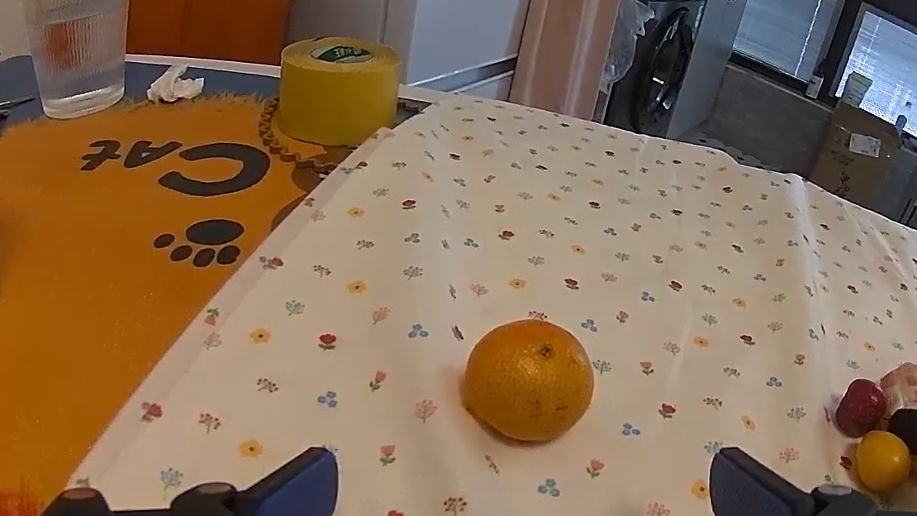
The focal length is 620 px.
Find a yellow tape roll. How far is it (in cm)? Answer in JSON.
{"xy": [337, 82], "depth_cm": 34.2}
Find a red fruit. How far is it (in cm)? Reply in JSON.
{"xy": [861, 411], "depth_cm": 23.7}
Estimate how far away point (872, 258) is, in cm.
39.5
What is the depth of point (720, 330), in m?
0.286
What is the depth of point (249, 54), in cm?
77.0
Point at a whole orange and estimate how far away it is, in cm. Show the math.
Position in the image: (525, 374)
Endpoints: (469, 360), (590, 400)
Size in the image = √((590 − 469)² + (400 − 360)²) = 127 px
True size ≈ 4.2 cm
Depth = focal length × true size ÷ size in the image = 620 × 4.2 ÷ 127 = 20.5 cm
